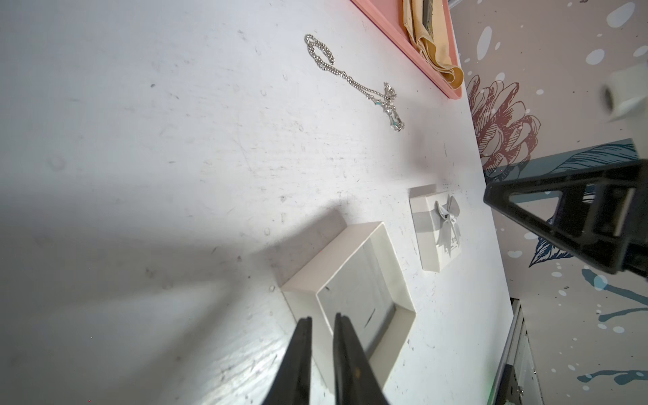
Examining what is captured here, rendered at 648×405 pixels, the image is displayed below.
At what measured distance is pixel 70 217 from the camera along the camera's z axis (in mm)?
78

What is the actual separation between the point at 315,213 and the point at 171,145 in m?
0.087

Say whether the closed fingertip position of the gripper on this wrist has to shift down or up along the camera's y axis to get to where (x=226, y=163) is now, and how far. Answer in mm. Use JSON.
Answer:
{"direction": "up", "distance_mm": 67}

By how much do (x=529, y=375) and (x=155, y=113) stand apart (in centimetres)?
74.4

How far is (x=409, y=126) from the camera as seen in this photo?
10.96 inches

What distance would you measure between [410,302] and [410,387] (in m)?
0.086

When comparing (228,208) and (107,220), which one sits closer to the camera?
(107,220)

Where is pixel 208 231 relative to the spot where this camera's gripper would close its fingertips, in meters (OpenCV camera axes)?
(-0.054, -0.036, 0.012)

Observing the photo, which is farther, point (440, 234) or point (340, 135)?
point (440, 234)

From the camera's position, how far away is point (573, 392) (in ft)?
1.648

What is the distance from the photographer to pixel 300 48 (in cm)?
17.0

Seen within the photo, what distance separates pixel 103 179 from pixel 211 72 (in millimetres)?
69

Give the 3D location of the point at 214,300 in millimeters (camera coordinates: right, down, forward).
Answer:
(-50, 44, 105)

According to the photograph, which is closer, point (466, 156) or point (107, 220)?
point (107, 220)

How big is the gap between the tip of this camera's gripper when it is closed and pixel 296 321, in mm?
42

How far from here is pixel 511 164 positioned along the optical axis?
0.529 meters

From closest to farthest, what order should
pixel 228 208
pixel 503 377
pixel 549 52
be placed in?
pixel 228 208
pixel 503 377
pixel 549 52

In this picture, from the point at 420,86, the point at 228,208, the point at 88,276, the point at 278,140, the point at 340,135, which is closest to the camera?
the point at 88,276

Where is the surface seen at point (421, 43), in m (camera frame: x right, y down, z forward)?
(0.137, -0.202, 0.318)

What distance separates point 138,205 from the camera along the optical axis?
0.091 meters

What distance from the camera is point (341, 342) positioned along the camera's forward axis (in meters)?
0.079

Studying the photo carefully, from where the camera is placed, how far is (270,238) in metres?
0.128

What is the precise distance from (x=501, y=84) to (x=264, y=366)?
69.0 cm

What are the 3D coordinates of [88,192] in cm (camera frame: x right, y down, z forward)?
(-8.4, -0.2, 8.2)

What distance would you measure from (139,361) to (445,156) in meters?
0.389

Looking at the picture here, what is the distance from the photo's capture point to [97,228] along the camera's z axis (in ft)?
0.269

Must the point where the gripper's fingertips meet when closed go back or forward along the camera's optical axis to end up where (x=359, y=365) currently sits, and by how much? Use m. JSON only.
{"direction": "back", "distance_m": 0.028}
